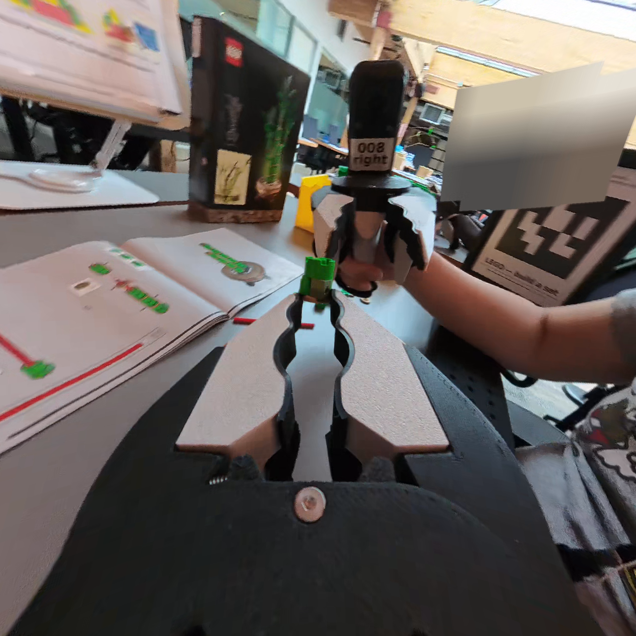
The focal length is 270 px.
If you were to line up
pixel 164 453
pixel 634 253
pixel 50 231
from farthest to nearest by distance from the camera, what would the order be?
pixel 634 253 → pixel 50 231 → pixel 164 453

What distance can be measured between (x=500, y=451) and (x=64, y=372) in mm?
255

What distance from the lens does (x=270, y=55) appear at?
401 mm

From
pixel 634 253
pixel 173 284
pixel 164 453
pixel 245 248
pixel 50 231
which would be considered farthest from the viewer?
pixel 634 253

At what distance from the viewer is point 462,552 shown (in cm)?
4.4

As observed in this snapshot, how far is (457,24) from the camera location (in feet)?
14.433

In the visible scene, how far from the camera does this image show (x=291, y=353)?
0.359 feet

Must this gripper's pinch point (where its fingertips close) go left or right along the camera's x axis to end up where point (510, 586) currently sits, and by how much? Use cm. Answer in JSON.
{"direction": "right", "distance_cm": 3.0}

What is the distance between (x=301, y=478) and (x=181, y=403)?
0.467 ft

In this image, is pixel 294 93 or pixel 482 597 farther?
pixel 294 93

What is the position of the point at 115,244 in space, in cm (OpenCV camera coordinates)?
(-25.3, -9.1, 33.3)

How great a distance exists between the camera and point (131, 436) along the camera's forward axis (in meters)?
0.067

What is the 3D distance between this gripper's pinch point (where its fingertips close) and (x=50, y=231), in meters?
0.364

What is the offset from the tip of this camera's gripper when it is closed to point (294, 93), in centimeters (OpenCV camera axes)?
(-4.0, -37.8, 31.4)

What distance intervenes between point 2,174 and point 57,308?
0.319 metres

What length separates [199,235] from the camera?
43.0 centimetres

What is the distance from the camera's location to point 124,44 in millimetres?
350

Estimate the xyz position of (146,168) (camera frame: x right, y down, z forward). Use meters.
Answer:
(-1.824, -1.588, 2.839)

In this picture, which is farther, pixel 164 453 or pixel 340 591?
pixel 164 453

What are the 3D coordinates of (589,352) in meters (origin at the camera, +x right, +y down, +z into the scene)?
(0.308, 0.039, 0.303)

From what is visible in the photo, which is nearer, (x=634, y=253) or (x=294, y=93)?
(x=294, y=93)

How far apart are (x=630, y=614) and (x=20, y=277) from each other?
0.518 metres

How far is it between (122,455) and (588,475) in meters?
0.345

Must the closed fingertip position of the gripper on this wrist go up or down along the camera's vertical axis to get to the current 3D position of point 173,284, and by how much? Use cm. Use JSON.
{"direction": "up", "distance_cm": 2.2}

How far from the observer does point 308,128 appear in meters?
4.281

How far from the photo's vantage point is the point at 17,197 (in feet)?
1.124

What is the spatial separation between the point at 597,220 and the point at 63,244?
0.828m
